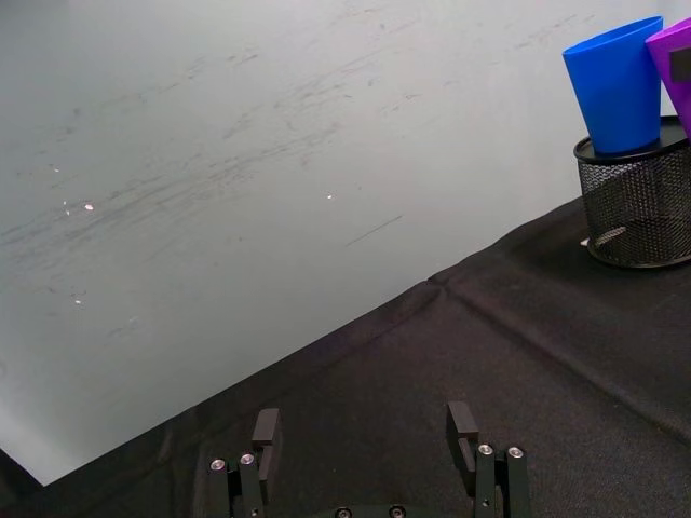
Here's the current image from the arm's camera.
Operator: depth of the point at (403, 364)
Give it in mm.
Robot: 352 millimeters
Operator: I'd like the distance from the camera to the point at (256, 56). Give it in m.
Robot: 0.597 meters
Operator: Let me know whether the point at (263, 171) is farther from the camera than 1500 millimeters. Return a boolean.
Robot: False
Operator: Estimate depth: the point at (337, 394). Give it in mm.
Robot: 348 millimeters
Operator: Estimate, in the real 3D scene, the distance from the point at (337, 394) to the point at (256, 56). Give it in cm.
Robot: 48.1 centimeters
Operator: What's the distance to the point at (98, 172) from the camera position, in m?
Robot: 0.572 meters
